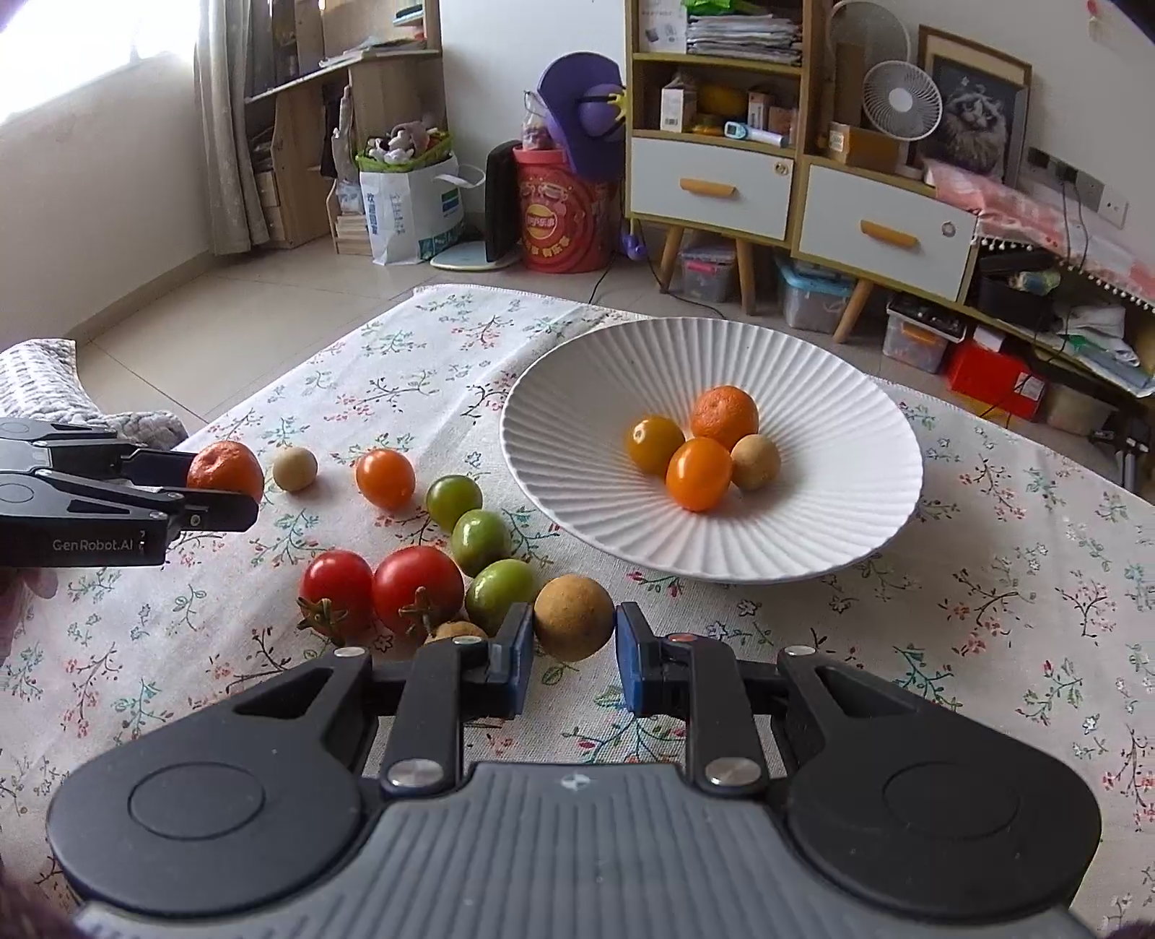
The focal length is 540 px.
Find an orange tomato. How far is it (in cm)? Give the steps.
Location: (386, 479)
Endpoints: (385, 448), (385, 508)
Span in the image = 508 - 448 = 60 px
Physical span ≈ 3.1 cm
Distance = focal length · physical span / span in the image = 540 · 3.1 / 60 = 27.9 cm
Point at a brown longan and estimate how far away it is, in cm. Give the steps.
Location: (574, 616)
Endpoints: (573, 574), (573, 661)
Span in the image = 661 - 574 = 87 px
Physical span ≈ 2.3 cm
Distance = focal length · physical span / span in the image = 540 · 2.3 / 87 = 14.3 cm
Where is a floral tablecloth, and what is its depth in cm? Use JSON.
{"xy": [1010, 615], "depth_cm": 20.2}
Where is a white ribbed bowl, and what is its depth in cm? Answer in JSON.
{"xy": [829, 535], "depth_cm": 20.6}
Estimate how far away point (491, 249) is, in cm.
132.7
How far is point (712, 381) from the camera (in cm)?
31.3
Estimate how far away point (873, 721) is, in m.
0.061
